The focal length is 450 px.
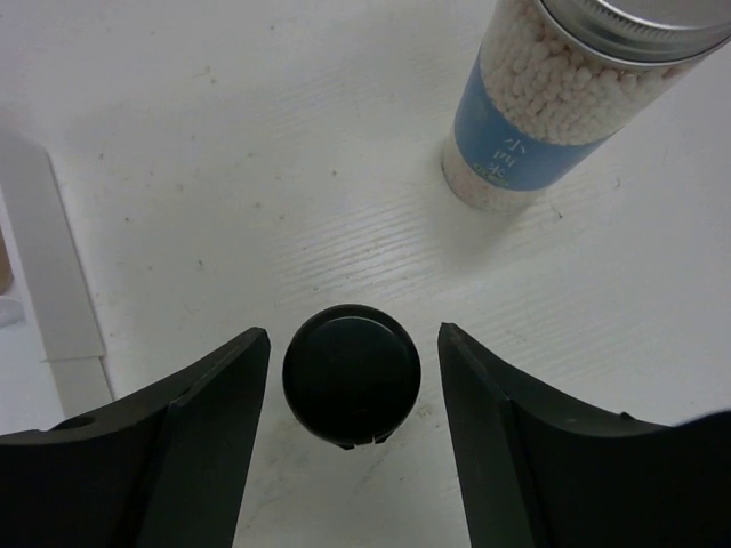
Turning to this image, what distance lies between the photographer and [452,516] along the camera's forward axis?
22.3cm

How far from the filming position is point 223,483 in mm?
103

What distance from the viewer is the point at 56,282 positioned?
217 millimetres

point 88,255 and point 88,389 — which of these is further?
point 88,255

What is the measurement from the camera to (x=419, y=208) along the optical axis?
0.244 metres

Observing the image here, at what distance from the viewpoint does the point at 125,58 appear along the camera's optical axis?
0.846 feet

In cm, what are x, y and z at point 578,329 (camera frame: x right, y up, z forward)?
(11.1, -2.7, 23.4)

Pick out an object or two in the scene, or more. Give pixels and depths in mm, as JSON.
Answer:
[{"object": "blue-labelled bottle", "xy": [520, 126], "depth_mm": 152}]

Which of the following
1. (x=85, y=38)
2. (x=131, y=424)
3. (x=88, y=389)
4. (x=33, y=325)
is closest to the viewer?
(x=131, y=424)

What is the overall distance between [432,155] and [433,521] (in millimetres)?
191

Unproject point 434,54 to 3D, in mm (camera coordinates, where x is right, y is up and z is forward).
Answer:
(39, 129, 256)

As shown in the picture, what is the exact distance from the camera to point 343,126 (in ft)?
0.823

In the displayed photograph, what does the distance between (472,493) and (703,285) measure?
0.687ft

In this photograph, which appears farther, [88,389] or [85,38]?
[85,38]

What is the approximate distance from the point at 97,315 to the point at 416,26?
0.789 feet

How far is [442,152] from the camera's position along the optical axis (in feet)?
0.815

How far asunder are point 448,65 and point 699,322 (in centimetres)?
19.5

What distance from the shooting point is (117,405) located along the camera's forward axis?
0.084 metres
